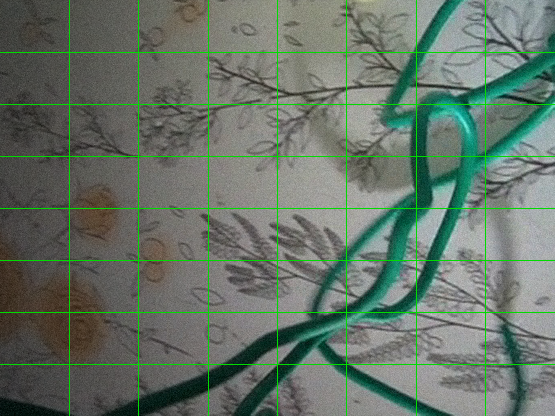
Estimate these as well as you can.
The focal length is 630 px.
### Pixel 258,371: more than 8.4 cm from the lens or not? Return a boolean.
True

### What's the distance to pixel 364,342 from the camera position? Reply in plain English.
From the lens, pixel 364,342 is about 16.4 cm away.

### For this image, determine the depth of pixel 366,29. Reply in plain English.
Pixel 366,29 sits 16.5 cm from the camera.

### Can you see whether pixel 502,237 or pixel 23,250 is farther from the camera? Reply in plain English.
Comparing how far pixel 502,237 and pixel 23,250 are from the camera, the farther is pixel 23,250.

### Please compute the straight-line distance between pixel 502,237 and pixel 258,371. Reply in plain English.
The distance separating pixel 502,237 and pixel 258,371 is roughly 7.5 cm.

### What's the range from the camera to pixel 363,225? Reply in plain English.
Pixel 363,225 appears at a camera distance of 16.5 cm.

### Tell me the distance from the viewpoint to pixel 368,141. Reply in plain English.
Pixel 368,141 is at a depth of 16.5 cm.

